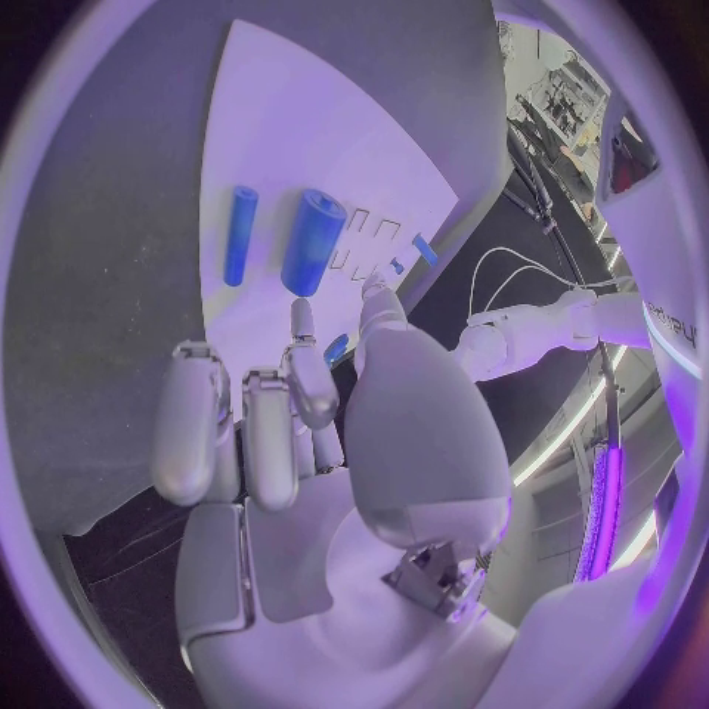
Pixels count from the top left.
Q1. Need the farther of the thick blue cylinder at (312, 241) and the thin blue rod at (240, 232) from the camera.
a: the thin blue rod
b: the thick blue cylinder
A1. b

Q2. How far away does the point at (464, 265) sit from the point where this was shot?
a: 96.6cm
b: 63.9cm
A2. b

Q3. I'd like the distance from the camera to the point at (415, 142).
a: 6.6cm
b: 29.4cm
c: 3.1cm
d: 13.9cm
A3. d

Q4. Which is the closer of the two, the point at (401, 142) or the point at (269, 189)?
a: the point at (269, 189)
b: the point at (401, 142)
A4. a

Q5. How long would a straight line from the thin blue rod at (240, 232) to the point at (430, 180) be?
a: 22.8cm
b: 10.7cm
c: 15.6cm
A5. a

